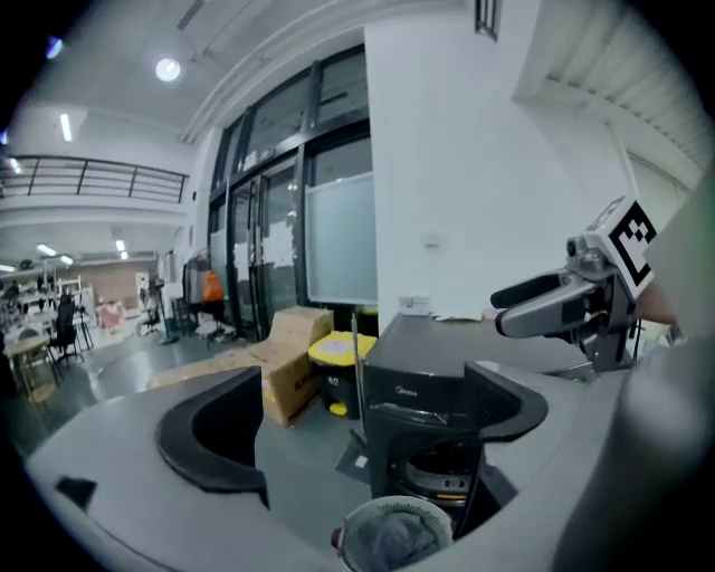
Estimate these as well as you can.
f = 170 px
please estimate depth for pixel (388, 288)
1147mm.
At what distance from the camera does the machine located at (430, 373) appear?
298mm.
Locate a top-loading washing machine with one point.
Not visible.
